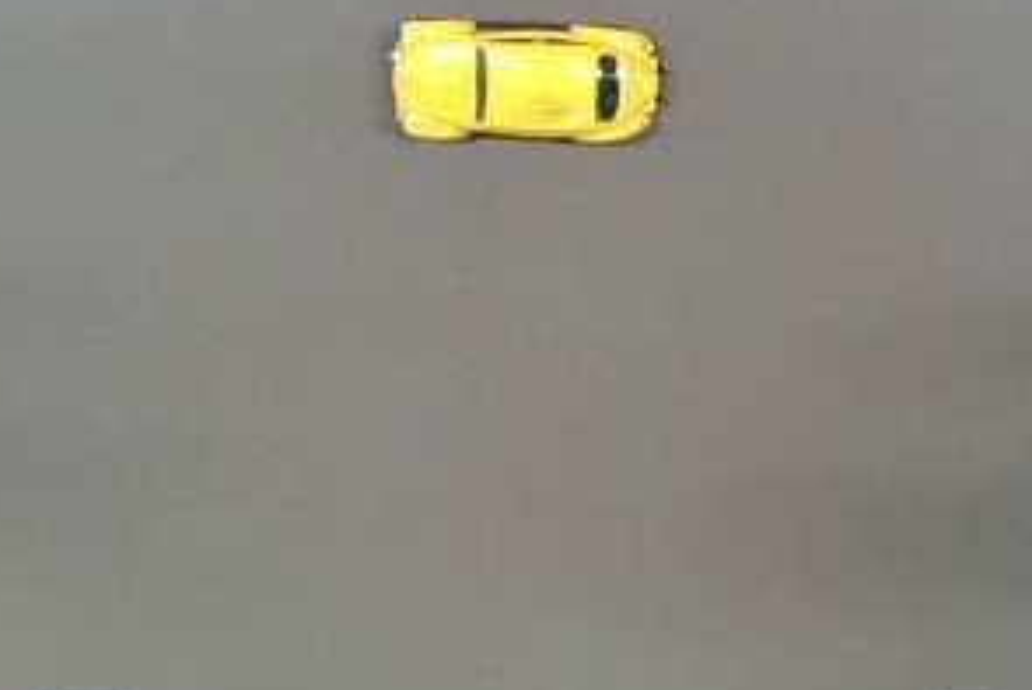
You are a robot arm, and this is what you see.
The overall length of the yellow beetle car at 526,82 works out to 11 cm.
The width of the yellow beetle car at 526,82 is 4 cm.
In this image, the depth of the yellow beetle car at 526,82 is roughly 52 cm.
